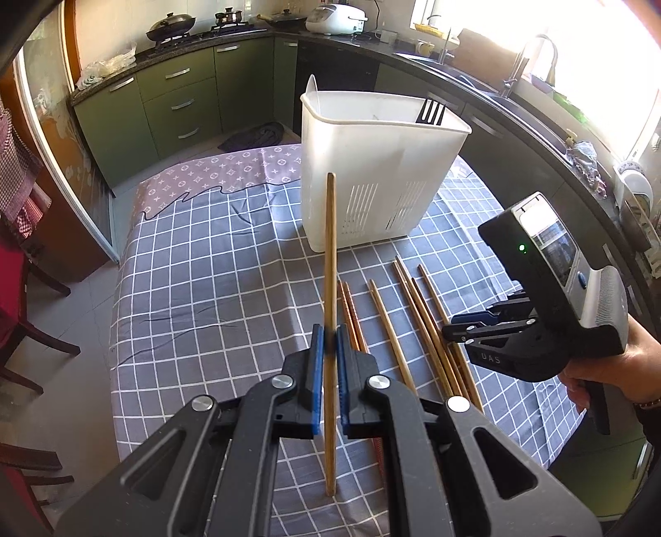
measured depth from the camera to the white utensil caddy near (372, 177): 19.6 centimeters
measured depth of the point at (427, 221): 32.5 centimeters
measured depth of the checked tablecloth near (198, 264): 25.5 centimeters
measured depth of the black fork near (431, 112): 20.2 centimeters
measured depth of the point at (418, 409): 6.4 centimeters
